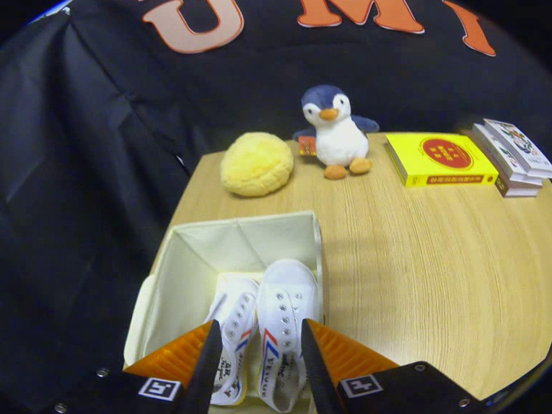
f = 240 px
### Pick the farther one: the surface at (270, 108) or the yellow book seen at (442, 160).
the surface at (270, 108)

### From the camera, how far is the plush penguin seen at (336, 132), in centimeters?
47 cm

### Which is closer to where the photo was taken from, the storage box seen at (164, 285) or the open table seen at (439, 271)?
the storage box

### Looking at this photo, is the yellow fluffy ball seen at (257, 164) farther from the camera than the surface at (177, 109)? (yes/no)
no

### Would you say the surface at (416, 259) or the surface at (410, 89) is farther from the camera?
the surface at (410, 89)

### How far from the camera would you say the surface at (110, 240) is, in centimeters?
72 cm

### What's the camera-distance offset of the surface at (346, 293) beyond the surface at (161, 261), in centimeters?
7 cm

